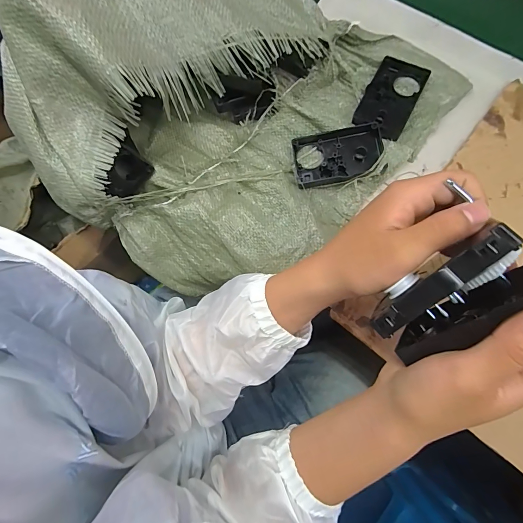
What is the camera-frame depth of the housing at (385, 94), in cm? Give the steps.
Edges: (418, 66), (382, 138)
True size parallel to the image plane ~ 9.8 cm
Size in the image = sqrt((418 - 382)**2 + (138 - 66)**2) = 80 px
Focal length ~ 320 px
Depth = focal length * true size / size in the image = 320 * 9.8 / 80 = 39.2 cm
